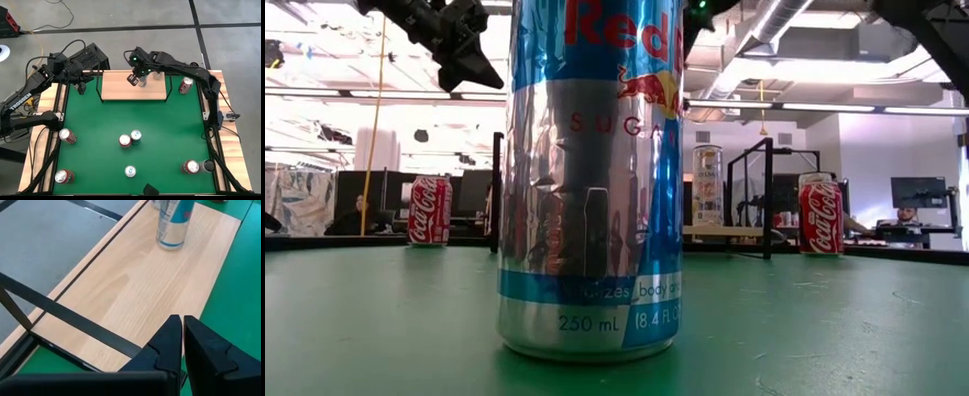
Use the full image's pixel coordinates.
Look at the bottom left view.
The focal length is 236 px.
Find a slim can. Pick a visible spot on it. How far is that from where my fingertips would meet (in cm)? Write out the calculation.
Where the fingertips would meet: pixel (182, 325), depth ≈ 11.0 cm
Slim can: pixel (174, 209), depth ≈ 37.0 cm
Ahead = object depth - fingertip depth = 37.0 - 11.0 = 26.0 cm
Right of the fingertips ≈ 1.2 cm
Down from the fingertips ≈ -13.8 cm
Straight-line distance = √(ahead² + right² + down²) = √(26.0² + 1.2² + (-13.8)²) = 29.5 cm
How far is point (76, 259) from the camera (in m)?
1.41
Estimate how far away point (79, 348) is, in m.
0.31
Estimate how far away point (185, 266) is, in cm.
42.1
